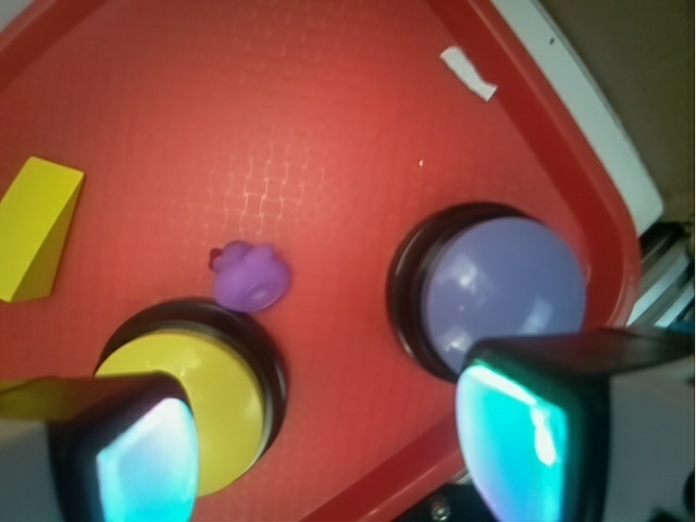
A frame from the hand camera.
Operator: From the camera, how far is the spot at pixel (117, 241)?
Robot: 16.2 cm
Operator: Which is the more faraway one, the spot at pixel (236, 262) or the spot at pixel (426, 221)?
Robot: the spot at pixel (426, 221)
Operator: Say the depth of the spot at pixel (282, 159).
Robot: 16.5 cm
